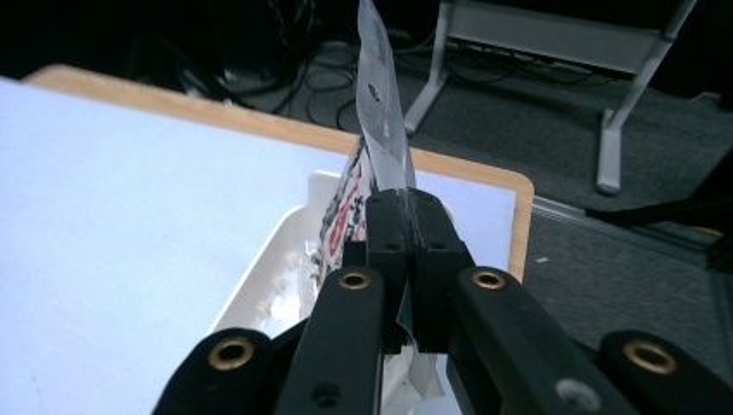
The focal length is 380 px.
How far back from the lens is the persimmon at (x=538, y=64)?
I don't see any persimmon in this image.
